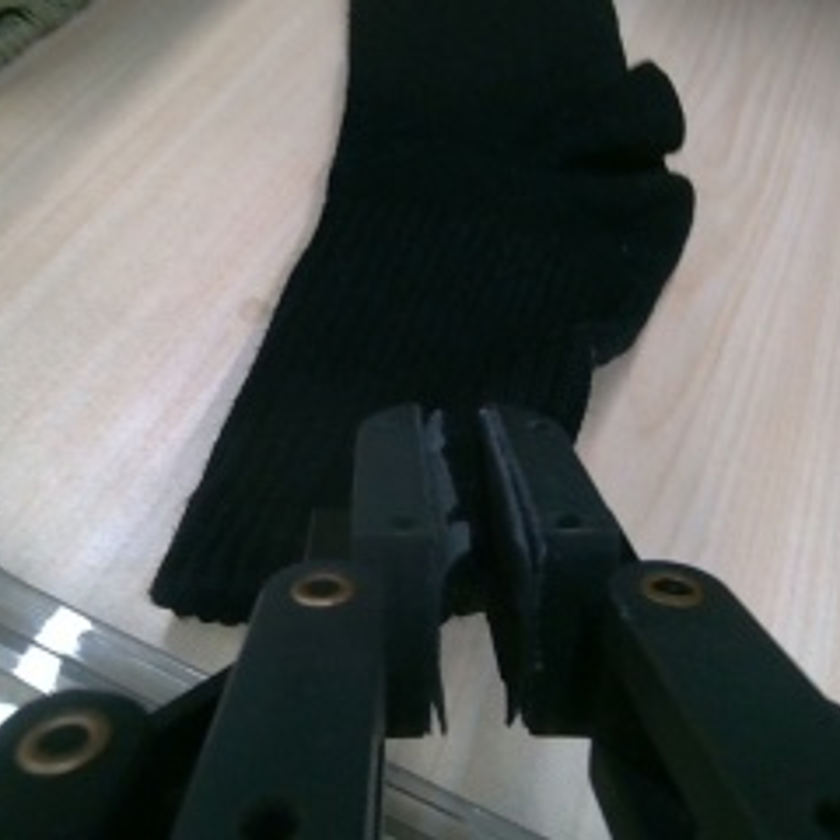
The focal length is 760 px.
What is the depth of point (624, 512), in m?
0.15
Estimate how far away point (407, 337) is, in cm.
14.6
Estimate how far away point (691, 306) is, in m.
0.18
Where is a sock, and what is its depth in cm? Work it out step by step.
Pixel: (491, 253)
Edge pixels: (294, 273), (588, 374)
Span in the image = √((588 - 294)² + (374 - 273)²) = 311 px
Real span ≈ 6.2 cm
Depth = focal length × real span / span in the image = 760 × 6.2 / 311 = 15.2 cm
